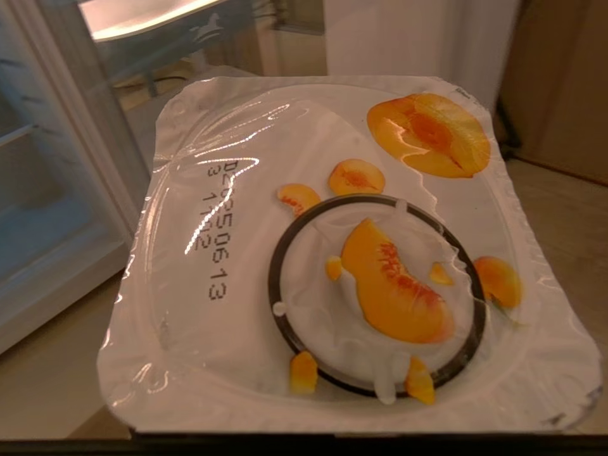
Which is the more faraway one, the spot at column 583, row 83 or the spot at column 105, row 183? the spot at column 583, row 83
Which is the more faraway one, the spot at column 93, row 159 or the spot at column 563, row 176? the spot at column 563, row 176
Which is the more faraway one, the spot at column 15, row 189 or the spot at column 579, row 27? the spot at column 579, row 27
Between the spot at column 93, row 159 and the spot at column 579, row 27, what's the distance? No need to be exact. 5 feet
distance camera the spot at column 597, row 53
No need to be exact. 5 feet
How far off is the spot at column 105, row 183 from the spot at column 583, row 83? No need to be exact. 5 feet
